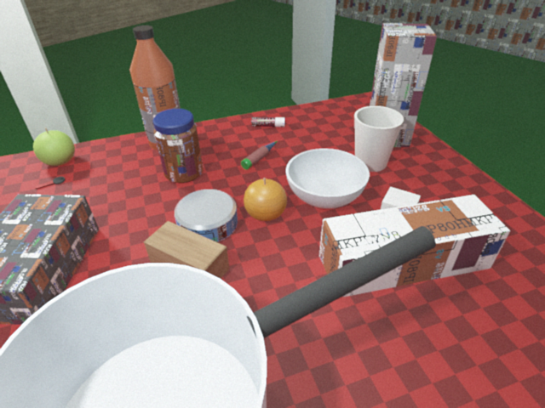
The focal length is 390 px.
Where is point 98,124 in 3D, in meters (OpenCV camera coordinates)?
(-0.975, -0.446, 2.175)

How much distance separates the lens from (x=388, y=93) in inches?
25.36

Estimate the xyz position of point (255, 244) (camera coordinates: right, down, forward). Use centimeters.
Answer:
(-2.4, 5.5, 52.7)

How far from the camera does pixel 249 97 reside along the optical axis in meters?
2.41

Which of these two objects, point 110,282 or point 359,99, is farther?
point 359,99

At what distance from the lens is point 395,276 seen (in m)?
0.45

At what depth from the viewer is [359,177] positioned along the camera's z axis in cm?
59.3

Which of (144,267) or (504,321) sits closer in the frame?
(144,267)

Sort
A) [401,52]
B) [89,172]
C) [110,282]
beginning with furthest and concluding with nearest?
1. [89,172]
2. [401,52]
3. [110,282]

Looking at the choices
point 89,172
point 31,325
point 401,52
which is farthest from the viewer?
point 89,172

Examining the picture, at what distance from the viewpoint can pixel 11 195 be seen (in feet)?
2.03

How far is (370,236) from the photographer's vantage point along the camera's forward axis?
441 millimetres

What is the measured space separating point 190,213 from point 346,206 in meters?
0.23

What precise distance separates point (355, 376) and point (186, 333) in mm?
180

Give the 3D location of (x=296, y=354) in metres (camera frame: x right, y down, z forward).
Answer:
(0.025, 0.157, 0.404)

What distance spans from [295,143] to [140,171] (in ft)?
0.92

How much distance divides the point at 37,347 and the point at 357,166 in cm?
46.4

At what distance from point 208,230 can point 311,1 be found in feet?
5.51

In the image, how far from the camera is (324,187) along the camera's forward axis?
0.61 metres

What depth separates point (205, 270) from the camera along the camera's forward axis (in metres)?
0.44

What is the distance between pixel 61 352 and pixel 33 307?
0.10 m

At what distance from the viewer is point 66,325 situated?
34.1 cm

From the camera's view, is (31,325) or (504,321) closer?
(31,325)
